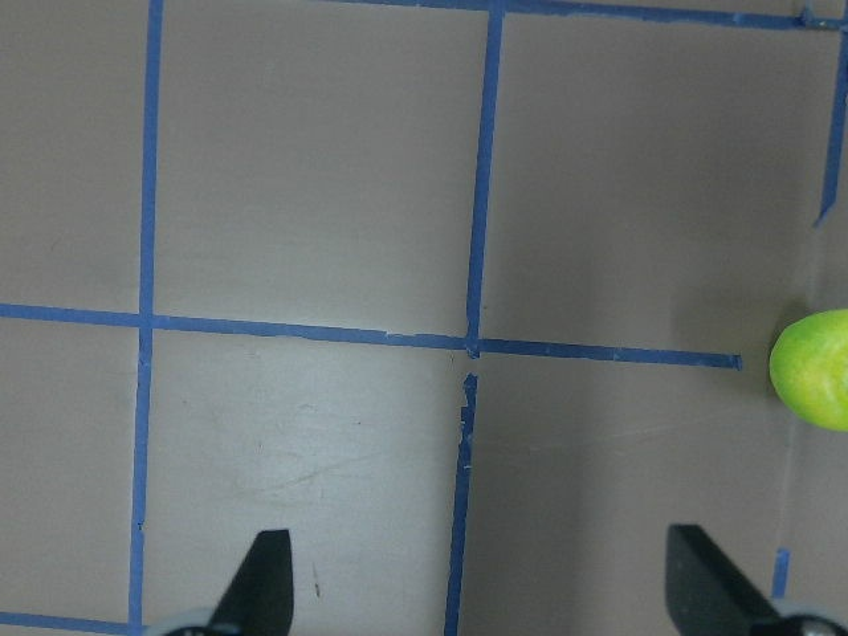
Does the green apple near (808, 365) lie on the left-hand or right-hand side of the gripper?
right

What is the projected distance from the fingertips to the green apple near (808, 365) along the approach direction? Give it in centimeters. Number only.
23.6

